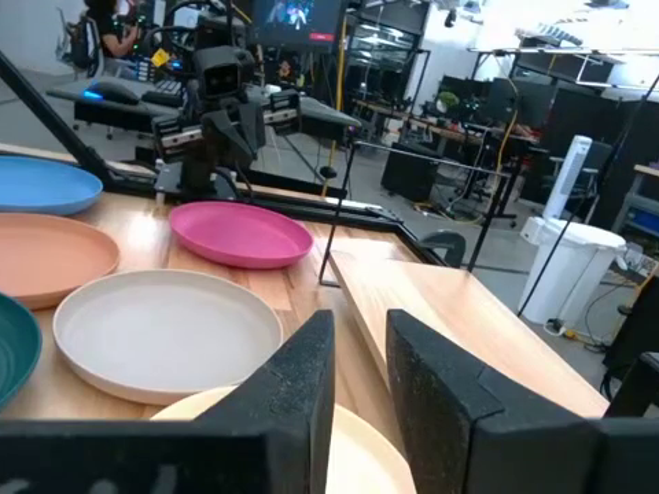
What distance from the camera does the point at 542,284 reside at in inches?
115.74

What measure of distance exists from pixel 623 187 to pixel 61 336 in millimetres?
5835

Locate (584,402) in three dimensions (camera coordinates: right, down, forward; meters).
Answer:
(0.227, 0.139, 0.398)

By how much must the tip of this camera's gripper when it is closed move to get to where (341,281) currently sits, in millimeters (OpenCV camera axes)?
(4, 21, 395)

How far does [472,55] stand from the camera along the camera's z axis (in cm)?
518.6

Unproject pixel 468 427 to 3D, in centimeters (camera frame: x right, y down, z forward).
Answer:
(1.9, 2.5, 6.2)

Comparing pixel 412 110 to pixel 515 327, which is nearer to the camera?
pixel 515 327

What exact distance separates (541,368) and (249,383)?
43.3cm

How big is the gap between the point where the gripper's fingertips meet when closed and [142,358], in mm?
303

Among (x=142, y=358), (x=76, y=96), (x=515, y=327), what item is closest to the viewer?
(x=142, y=358)

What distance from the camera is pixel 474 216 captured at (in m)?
5.644

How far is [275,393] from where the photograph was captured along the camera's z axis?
65 mm

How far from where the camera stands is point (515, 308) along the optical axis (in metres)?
3.128

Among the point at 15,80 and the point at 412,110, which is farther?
the point at 412,110

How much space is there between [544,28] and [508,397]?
5908 millimetres

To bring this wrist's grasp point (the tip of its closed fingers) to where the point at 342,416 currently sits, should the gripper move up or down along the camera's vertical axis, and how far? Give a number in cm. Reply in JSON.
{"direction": "down", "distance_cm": 10.7}

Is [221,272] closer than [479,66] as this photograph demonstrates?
Yes

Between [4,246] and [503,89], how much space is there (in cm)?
543.6

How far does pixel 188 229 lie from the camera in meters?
0.606

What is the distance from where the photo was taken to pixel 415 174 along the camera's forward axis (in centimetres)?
577.8

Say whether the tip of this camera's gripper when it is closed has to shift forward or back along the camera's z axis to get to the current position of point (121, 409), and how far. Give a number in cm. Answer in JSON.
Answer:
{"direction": "forward", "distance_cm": 19.5}

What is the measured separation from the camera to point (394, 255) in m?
0.736

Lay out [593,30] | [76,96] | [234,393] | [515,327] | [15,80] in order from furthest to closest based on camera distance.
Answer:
[593,30]
[76,96]
[15,80]
[515,327]
[234,393]

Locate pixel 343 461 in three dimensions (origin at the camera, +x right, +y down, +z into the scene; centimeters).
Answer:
(1.0, 14.9, 30.8)

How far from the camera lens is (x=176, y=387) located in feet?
1.104

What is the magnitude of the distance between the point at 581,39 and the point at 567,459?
19.531 feet

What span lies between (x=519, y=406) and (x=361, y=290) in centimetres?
42.3
